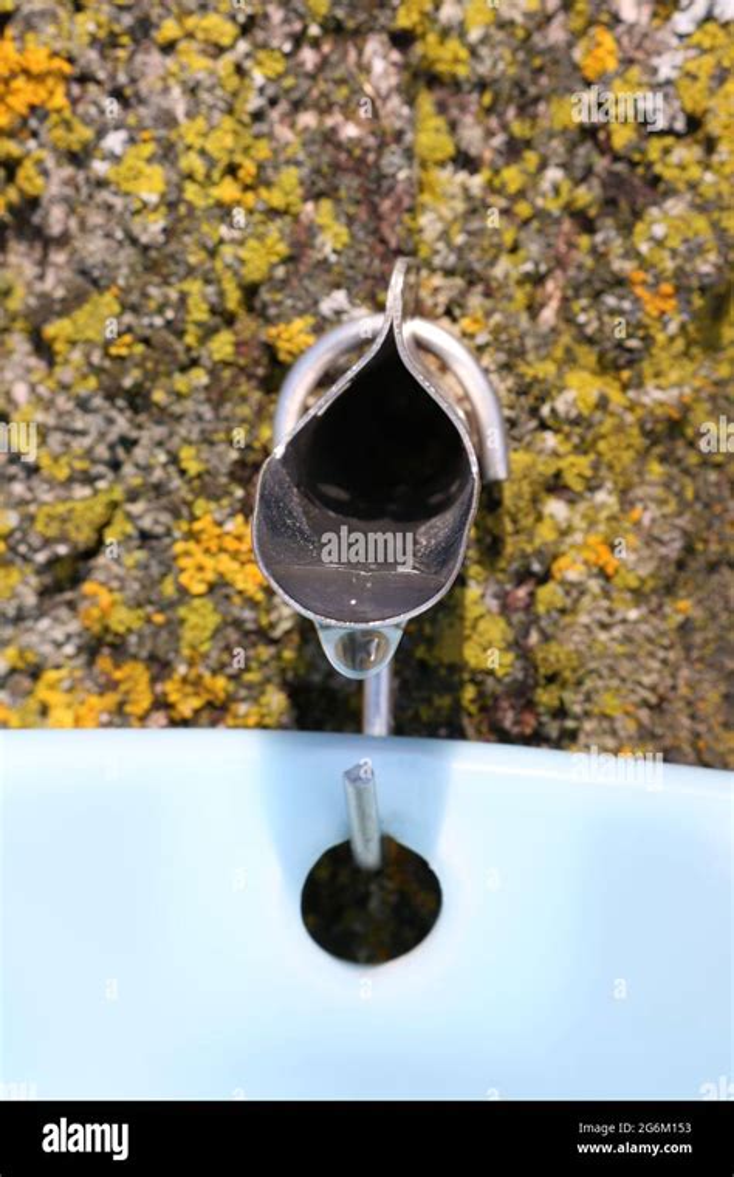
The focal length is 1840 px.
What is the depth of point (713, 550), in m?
0.15
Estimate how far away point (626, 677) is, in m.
0.15
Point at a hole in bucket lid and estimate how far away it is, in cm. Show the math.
Position in the image: (370, 903)
Opposite edges: (301, 912), (440, 895)
Size in pixels = √((440 - 301)² + (912 - 895)²) = 140 px
True size ≈ 1.2 cm
Depth = focal length · true size / size in pixels = 1840 · 1.2 / 140 = 15.8 cm
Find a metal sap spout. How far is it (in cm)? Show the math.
Position in the image: (373, 483)
Opposite edges: (333, 663), (411, 267)
Size in pixels = √((411 - 333)² + (663 - 267)²) = 404 px
True size ≈ 2.8 cm
Depth = focal length · true size / size in pixels = 1840 · 2.8 / 404 = 12.8 cm
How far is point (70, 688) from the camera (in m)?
0.15
